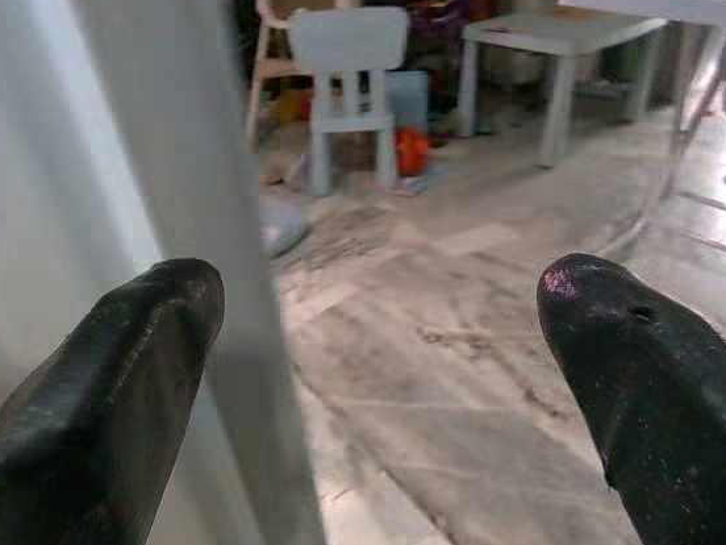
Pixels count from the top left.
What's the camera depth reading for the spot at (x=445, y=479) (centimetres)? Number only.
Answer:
99.8
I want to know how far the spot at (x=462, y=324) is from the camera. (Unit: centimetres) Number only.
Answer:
133.1
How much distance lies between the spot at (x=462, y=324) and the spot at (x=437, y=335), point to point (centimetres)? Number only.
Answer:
7.2
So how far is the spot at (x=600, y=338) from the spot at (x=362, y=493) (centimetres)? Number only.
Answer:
98.3
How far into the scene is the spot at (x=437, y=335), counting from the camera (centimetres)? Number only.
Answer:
130.8
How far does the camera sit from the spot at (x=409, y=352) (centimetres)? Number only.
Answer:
126.1
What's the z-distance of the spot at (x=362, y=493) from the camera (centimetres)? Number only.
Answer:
98.3
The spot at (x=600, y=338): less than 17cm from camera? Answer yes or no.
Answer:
Yes.
